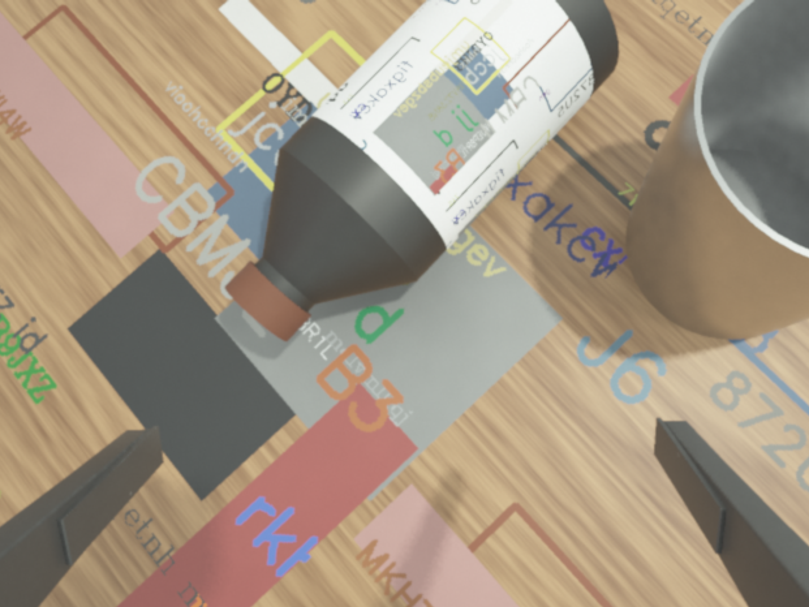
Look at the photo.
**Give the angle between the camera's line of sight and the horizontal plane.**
74 degrees

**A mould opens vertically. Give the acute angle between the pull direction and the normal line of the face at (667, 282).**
89 degrees

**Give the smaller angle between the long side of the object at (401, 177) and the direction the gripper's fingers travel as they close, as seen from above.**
46 degrees

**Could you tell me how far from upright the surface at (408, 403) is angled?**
90 degrees

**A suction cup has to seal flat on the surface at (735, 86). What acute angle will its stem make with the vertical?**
89 degrees

